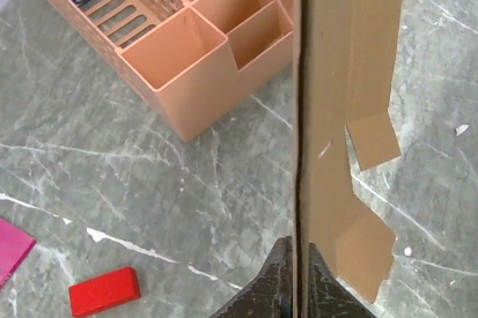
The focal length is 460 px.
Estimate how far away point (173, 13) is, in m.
0.480
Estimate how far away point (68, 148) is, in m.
0.481
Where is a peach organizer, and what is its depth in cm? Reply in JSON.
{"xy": [220, 36], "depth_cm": 41.7}
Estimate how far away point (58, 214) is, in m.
0.450
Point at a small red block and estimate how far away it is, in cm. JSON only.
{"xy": [115, 288], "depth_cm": 40.1}
